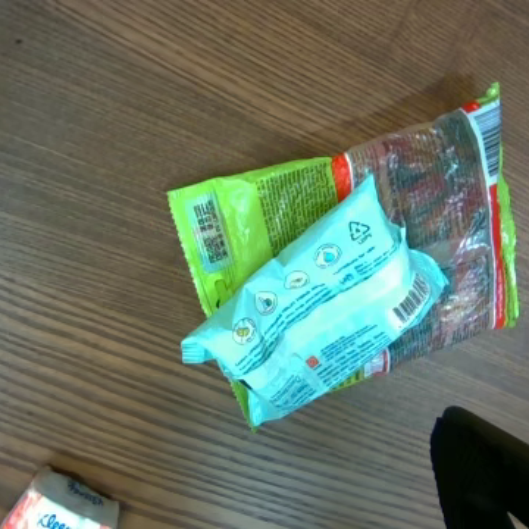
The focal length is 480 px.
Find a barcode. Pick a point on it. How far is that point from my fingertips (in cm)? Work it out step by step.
Where the fingertips would meet: pixel (194, 434), depth: about 9.5 cm
Barcode: pixel (413, 301), depth: about 22.9 cm
Forward = object depth - fingertip depth = 22.9 - 9.5 = 13.4 cm
Right of the fingertips: about 10.4 cm
Down from the fingertips: about -1.6 cm
Total distance = sqrt(forward^2 + right^2 + down^2) = sqrt(13.4^2 + 10.4^2 + (-1.6)^2) = 17.0 cm
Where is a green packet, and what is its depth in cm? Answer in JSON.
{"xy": [434, 163], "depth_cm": 23.4}
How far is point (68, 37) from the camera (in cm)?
21.2
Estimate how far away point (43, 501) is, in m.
0.245
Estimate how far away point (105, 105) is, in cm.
22.2
